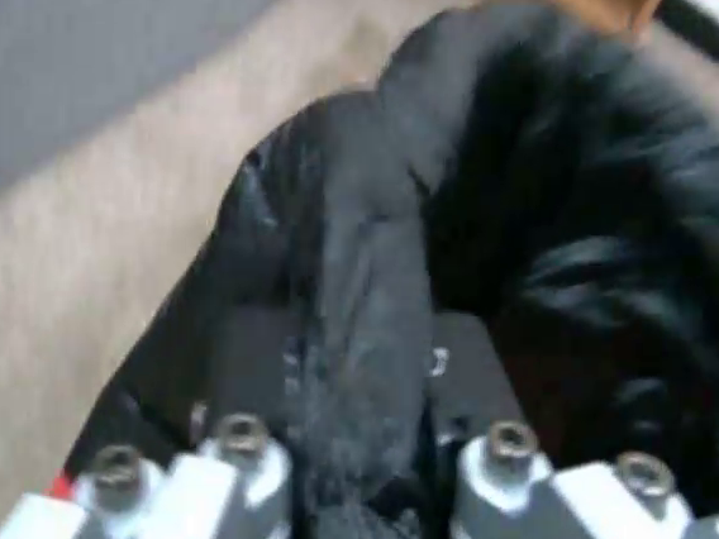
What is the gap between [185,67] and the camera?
57.5 cm

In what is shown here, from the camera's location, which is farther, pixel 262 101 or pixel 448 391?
pixel 262 101

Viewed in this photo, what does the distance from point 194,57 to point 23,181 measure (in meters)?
0.19

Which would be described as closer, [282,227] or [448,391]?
[448,391]

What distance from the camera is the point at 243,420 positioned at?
9.8 centimetres

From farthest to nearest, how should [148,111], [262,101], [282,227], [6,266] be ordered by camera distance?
[262,101], [148,111], [6,266], [282,227]

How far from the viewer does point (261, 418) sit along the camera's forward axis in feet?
0.33

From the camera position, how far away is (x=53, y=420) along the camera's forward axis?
0.37 m

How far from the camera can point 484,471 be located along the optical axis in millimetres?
93

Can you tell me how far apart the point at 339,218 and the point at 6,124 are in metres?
0.39

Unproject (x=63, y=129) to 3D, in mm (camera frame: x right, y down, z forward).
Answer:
(-232, -83, 466)

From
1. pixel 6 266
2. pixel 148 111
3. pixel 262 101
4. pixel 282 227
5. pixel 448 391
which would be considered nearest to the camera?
pixel 448 391

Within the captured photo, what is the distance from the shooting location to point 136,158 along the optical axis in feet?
1.69

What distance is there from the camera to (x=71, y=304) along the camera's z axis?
421 millimetres

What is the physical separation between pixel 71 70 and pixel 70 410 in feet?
0.63

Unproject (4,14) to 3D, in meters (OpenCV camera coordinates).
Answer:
(-0.223, -0.121, 0.371)

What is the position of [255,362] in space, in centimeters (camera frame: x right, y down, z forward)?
(-1.9, 1.3, 11.1)

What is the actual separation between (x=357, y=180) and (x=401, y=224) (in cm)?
1.2

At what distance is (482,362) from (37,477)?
1.083 feet

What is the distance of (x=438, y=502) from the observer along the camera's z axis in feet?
0.32

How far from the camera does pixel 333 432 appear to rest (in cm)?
9.9

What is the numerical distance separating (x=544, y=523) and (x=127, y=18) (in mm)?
469
